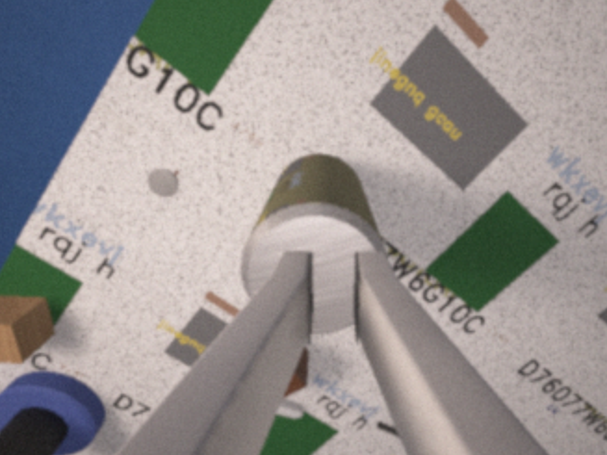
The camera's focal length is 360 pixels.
the cube at pixel (x=8, y=329) in-plane end effector correction = 9.4 in to the left / 4.1 in down
the can at pixel (x=316, y=231) in-plane end effector correction = 0.3 in to the left / 0.3 in up
the spot at pixel (x=271, y=34) in-plane end effector correction = 1.5 in to the left / 3.5 in up
